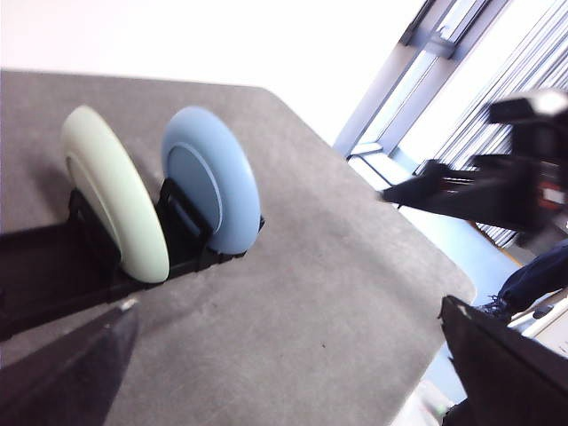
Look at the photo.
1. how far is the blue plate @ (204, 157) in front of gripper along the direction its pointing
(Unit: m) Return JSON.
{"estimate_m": 0.345}
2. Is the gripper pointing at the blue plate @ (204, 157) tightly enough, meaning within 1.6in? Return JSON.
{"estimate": false}
